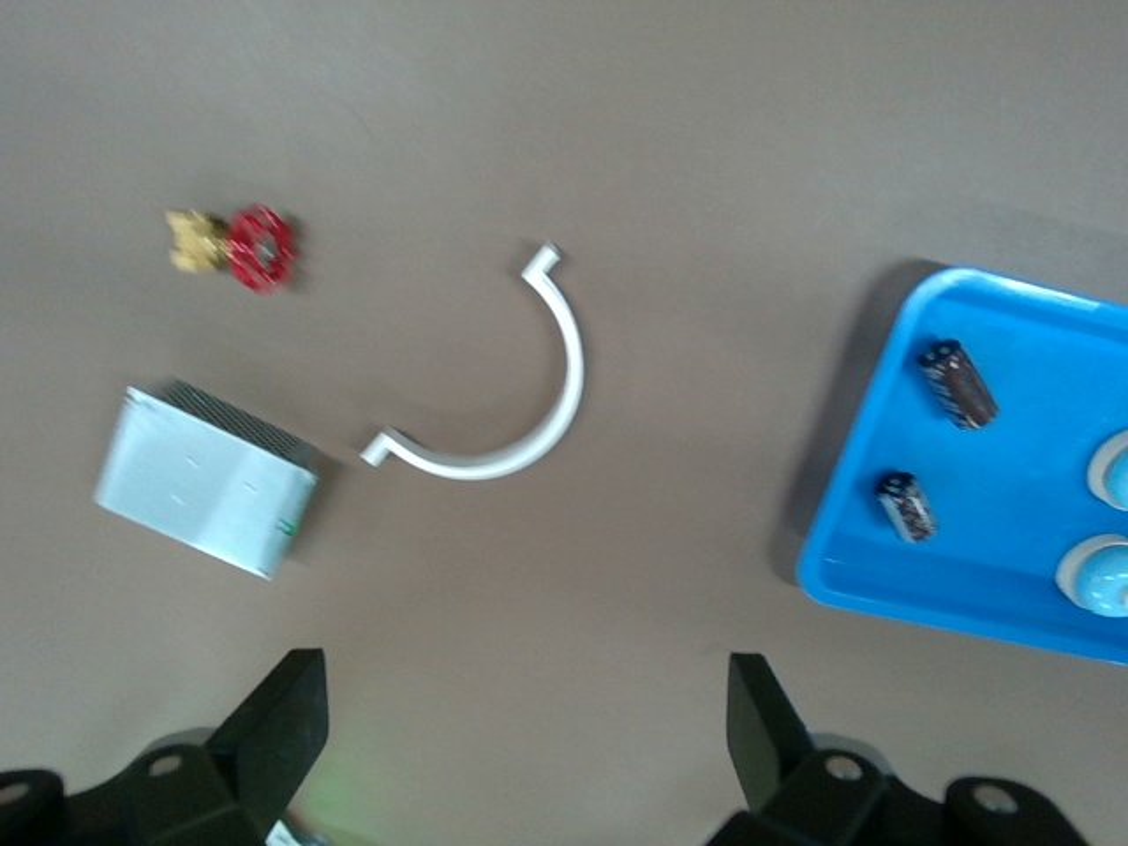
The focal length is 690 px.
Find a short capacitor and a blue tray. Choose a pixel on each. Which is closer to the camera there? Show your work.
Short capacitor: at (954, 378), depth ~ 45.9 cm
Blue tray: at (1005, 485), depth ~ 52.2 cm
Comparison: 45.9 < 52.2
Closer: short capacitor
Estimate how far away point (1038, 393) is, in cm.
49.5
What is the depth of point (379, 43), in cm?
41.4
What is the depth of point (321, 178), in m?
0.441
